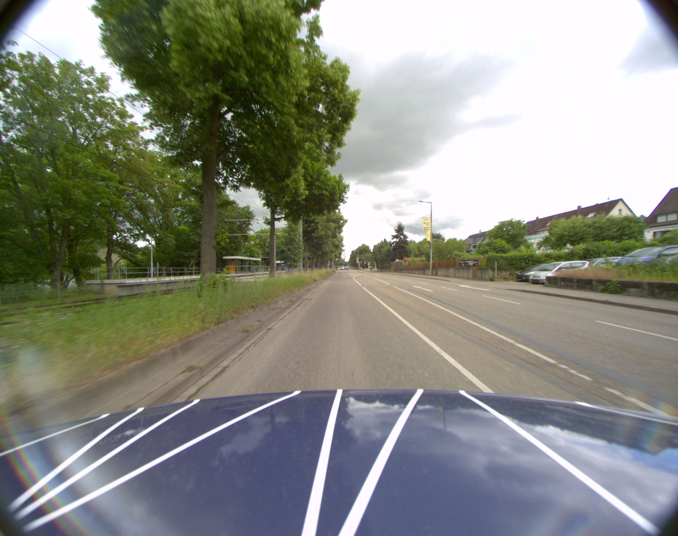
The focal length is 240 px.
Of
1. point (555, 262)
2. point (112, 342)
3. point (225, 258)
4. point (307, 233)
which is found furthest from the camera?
point (225, 258)

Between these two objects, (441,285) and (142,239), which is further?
(142,239)

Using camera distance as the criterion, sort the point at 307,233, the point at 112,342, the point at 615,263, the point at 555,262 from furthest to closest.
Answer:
the point at 307,233 → the point at 555,262 → the point at 615,263 → the point at 112,342

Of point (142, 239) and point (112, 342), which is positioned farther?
point (142, 239)

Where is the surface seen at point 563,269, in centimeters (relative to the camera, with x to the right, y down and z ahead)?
(1366, -6, 1455)

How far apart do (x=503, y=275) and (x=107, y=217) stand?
32490mm

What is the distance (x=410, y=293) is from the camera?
1464 centimetres

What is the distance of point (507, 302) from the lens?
34.6 ft

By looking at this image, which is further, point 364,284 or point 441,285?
point 364,284

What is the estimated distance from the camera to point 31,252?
1473 cm

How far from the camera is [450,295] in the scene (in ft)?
43.4

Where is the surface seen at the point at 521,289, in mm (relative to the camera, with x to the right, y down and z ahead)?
(11524, 1179, 15112)

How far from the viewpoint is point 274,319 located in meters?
7.46

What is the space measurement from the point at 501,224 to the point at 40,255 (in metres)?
70.0

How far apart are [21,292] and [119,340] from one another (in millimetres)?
16140

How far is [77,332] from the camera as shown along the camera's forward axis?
4.14m

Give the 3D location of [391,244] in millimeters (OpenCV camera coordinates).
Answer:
(13995, -7328, 65658)

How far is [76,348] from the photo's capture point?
3.28 metres

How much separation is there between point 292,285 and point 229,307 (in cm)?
775

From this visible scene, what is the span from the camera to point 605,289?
1139 cm

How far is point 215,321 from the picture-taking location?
4995mm

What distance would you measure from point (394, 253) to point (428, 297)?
174 feet

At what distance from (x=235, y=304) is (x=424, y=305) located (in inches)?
292
